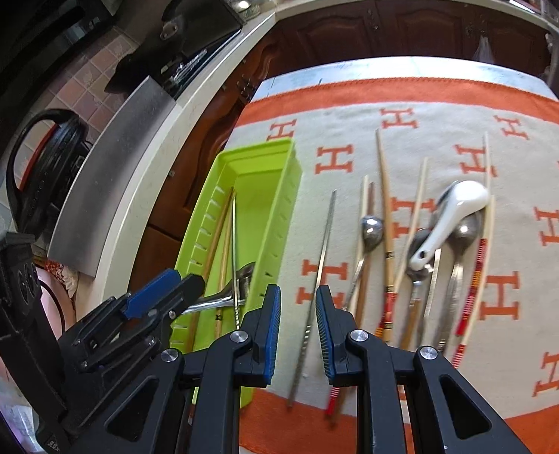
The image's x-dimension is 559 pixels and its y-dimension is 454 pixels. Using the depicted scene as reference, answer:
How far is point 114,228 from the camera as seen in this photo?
0.28 metres

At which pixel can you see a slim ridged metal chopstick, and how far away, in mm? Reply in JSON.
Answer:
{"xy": [320, 264], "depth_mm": 217}

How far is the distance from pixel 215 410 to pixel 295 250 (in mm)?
200

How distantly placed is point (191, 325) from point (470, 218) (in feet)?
1.07

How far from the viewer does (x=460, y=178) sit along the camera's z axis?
18.4cm

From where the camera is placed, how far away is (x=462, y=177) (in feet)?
0.60

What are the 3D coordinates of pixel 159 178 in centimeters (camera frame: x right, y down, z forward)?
(-18.5, -7.5, 31.3)

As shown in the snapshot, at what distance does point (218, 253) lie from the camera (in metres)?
0.29

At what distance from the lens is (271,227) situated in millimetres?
212

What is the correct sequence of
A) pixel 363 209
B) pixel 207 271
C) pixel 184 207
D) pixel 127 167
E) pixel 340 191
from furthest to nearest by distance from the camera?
pixel 184 207
pixel 127 167
pixel 207 271
pixel 340 191
pixel 363 209

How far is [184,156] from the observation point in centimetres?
37.5

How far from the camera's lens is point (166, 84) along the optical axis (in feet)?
1.39

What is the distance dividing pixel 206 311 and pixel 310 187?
195 mm

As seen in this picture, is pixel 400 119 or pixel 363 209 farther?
pixel 400 119

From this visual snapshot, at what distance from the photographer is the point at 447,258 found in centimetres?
16.3

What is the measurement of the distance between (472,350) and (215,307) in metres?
0.26

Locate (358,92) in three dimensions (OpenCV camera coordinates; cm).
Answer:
(12.0, -21.7, 30.4)

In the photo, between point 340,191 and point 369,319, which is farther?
point 340,191
